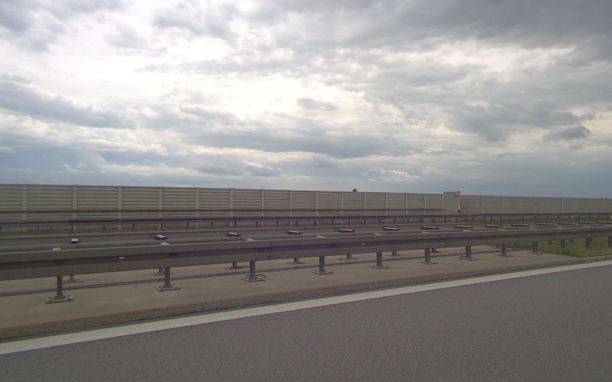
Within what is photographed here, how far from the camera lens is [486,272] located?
25.3ft

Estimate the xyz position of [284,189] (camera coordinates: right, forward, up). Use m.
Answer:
(-1.34, 25.38, 0.11)

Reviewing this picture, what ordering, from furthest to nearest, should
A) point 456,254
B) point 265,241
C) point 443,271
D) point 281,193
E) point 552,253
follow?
point 281,193
point 552,253
point 456,254
point 443,271
point 265,241

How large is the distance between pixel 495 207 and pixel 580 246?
28903 millimetres

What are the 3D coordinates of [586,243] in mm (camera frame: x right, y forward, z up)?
(8058, 12056, -1461)

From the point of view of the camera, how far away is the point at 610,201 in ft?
164

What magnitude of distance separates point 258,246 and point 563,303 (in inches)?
170

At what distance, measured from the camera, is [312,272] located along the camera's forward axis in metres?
6.68

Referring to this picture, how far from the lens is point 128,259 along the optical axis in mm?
5134

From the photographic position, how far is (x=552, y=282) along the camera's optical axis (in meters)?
7.03

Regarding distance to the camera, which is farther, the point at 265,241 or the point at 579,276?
the point at 579,276

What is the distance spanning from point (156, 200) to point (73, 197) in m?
3.84

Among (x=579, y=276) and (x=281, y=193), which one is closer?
(x=579, y=276)

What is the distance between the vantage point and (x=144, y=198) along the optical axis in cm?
2083

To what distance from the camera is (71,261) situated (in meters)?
4.79

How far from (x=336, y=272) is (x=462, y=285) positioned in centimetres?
204

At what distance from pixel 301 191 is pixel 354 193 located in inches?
171

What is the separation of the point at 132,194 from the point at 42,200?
12.8ft

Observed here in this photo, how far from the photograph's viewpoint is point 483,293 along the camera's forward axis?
6183mm

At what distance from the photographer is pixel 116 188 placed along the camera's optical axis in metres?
20.1

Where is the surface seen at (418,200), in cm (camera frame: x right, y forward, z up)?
(860, 3167, -69)

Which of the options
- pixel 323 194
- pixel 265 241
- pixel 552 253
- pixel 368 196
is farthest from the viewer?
pixel 368 196

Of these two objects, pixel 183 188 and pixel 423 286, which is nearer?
pixel 423 286
